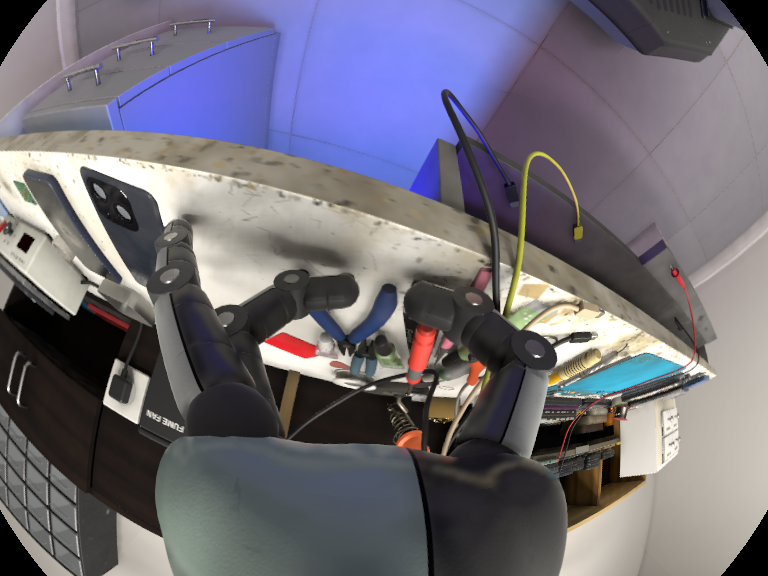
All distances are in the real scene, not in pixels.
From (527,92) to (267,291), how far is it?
2.884 ft

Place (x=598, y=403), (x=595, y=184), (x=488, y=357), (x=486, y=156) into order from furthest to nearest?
1. (x=595, y=184)
2. (x=598, y=403)
3. (x=486, y=156)
4. (x=488, y=357)

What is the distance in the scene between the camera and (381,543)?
20 millimetres

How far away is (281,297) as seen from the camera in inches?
3.91

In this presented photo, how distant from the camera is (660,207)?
27.73 inches

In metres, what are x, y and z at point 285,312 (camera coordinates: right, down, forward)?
(-0.039, 0.010, 0.100)

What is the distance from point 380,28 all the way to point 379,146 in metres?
0.41

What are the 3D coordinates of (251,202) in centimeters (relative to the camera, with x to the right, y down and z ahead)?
(-5.6, -3.6, 9.9)

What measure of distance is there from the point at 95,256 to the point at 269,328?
0.24m

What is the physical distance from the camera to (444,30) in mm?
460

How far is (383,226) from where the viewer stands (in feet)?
0.34

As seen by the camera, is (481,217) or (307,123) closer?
(481,217)

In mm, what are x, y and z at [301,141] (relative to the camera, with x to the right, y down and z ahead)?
(-295, -523, 825)

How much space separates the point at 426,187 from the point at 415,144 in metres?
0.75

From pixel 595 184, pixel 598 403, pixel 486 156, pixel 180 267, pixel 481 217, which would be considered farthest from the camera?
pixel 595 184

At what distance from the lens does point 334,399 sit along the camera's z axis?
0.39m

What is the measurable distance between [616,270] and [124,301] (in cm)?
59.4

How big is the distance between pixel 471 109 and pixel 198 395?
0.89 meters

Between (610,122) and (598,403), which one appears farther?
(610,122)

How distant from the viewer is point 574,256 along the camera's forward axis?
0.805 feet

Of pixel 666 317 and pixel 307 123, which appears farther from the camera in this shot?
pixel 307 123

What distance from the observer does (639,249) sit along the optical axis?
86.1cm

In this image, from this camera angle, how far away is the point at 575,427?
55.7 cm
